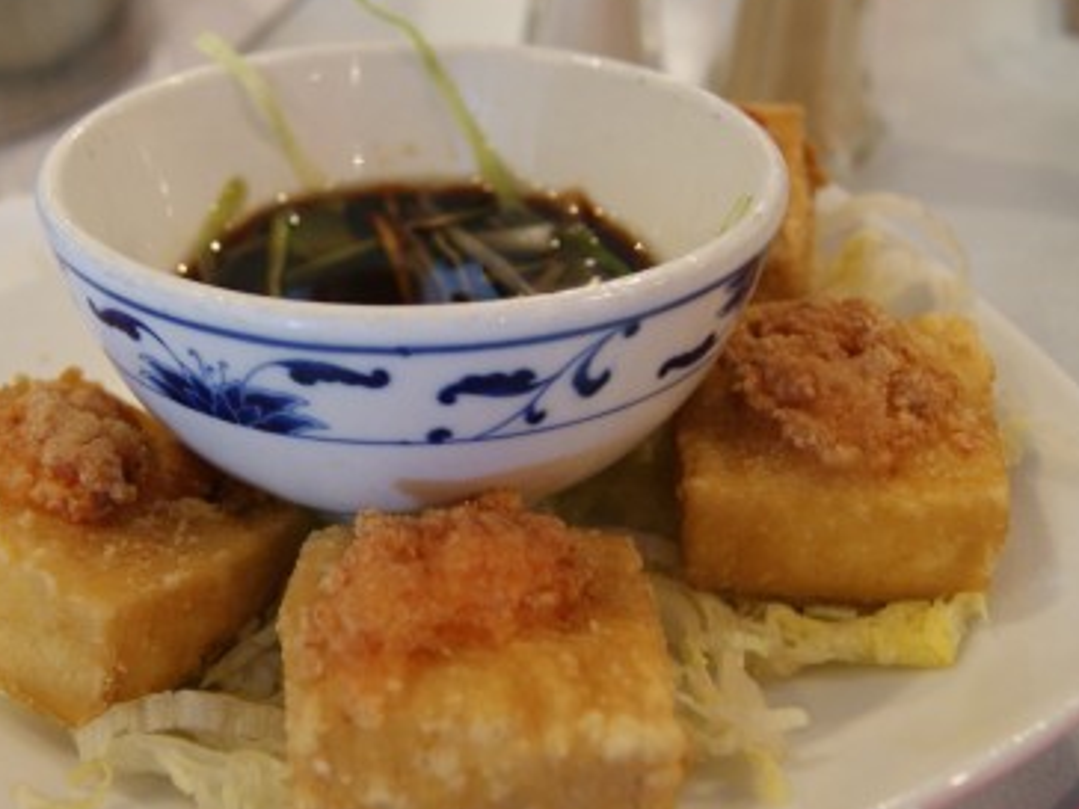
<question>How long is it, the blue and white porcelain bowl at pixel (413,360)? Roughly is fine.</question>
<answer>97 millimetres</answer>
<question>Let me know the length of the dark dipping sauce at pixel (416,247). Roughly is fine.</question>
<answer>76 millimetres</answer>
<question>which is deeper the dark dipping sauce at pixel (416,247) or the crumb topping on tofu at pixel (54,448)</question>
<answer>The dark dipping sauce</answer>
